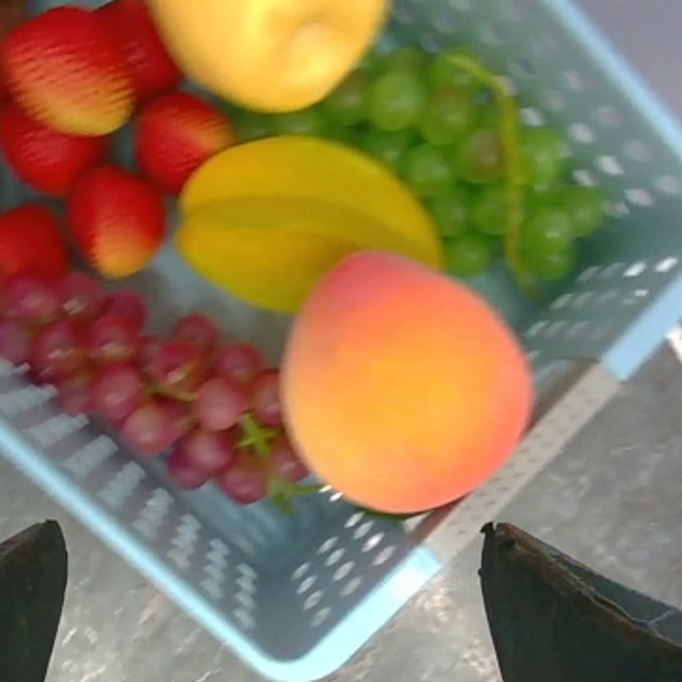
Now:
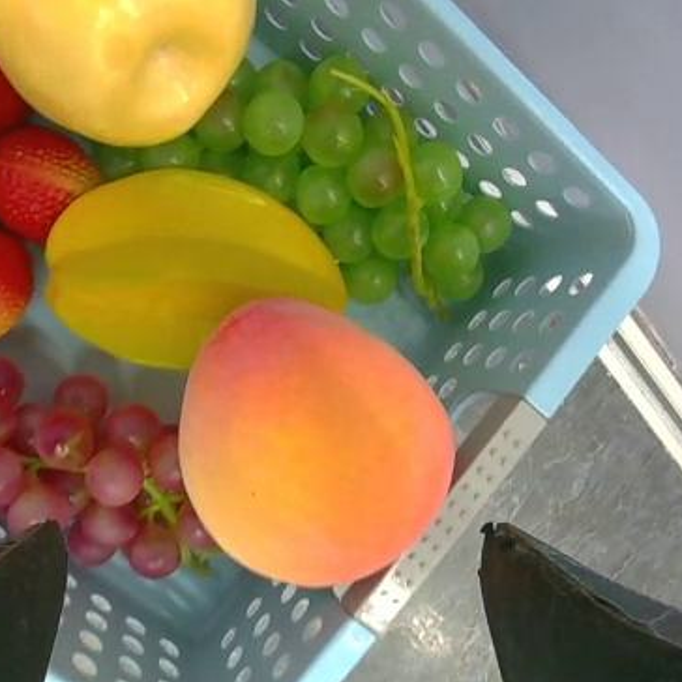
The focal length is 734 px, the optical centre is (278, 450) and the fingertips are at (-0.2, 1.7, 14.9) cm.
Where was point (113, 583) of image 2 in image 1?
[201, 512]
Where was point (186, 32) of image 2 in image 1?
[330, 9]
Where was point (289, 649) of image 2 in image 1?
[359, 573]
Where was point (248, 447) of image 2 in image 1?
[346, 376]
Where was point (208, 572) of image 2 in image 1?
[289, 511]
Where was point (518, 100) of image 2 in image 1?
[621, 90]
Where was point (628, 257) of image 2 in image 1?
out of view
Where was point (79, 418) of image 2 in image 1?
[193, 351]
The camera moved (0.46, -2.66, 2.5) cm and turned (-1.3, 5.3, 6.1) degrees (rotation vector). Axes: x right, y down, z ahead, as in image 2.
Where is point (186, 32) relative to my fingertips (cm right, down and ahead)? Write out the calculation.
In image 1: (330, 9)
Lens distortion: small
With the camera's turn undone = (330, 9) rotated by (1.3, -5.3, -6.1) degrees = (214, -14)
Disparity in y = -14 - 32 = -46 px
Pixels from centre = -14 - 450 = -464 px
Depth = (focal length * move down - pixels from centre * move ahead) / disparity = (734 * (-2.66) - (-464) * 2.5) / (-46) = (-1952.44 - (-1160)) / (-46) = -792.44 / (-46) = 17.2 cm
Right of the camera = (x - centre x) * depth / focal length = (186 - 278) * 17.2 / 734 = -2.2 cm
Down from the camera = (y - centre y) * depth / focal length = (32 - 450) * 17.2 / 734 = -9.8 cm
From the fingertips = (right, down, depth) - fingertips = (-2.2, -9.8, 17.2) - (-0.2, 1.7, 14.9) = (-2.0, -11.5, 2.3) cm
Between the fingers? no
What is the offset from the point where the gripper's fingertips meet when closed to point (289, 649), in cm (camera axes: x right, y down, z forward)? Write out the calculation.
In image 1: (359, 573)
Lens distortion: small
With the camera's turn undone = (359, 573) rotated by (1.3, -5.3, -6.1) degrees = (302, 550)
Disparity in y = 550 - 649 = -99 px
Pixels from centre = 550 - 450 = 100 px
Depth = (focal length * move down - pixels from centre * move ahead) / disparity = (734 * (-2.66) - 100 * 2.5) / (-99) = (-1952.44 - 250) / (-99) = -2202.44 / (-99) = 22.2 cm
Right of the camera = (x - centre x) * depth / focal length = (289 - 278) * 22.2 / 734 = 0.3 cm
Down from the camera = (y - centre y) * depth / focal length = (649 - 450) * 22.2 / 734 = 6.0 cm
From the fingertips = (right, down, depth) - fingertips = (0.3, 6.0, 22.2) - (-0.2, 1.7, 14.9) = (0.5, 4.3, 7.3) cm
Between the fingers? no
